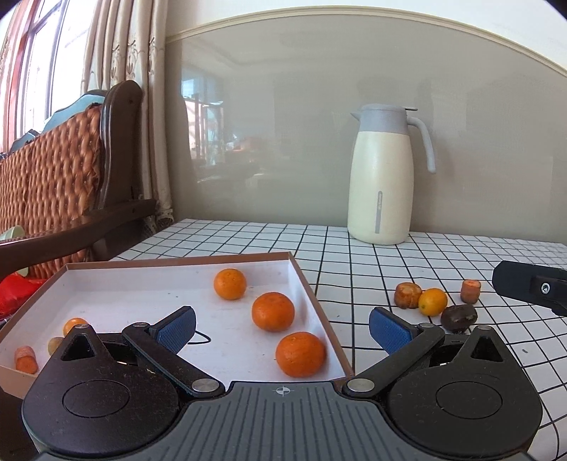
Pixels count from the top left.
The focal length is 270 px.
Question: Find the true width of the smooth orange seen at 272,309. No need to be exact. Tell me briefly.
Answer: About 41 mm, judging by the image.

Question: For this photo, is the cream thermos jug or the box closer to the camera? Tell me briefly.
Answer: The box is in front.

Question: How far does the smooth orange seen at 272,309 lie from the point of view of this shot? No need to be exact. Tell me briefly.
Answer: The depth is 244 mm.

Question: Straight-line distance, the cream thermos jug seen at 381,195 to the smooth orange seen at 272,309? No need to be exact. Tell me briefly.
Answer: Somewhere around 317 mm.

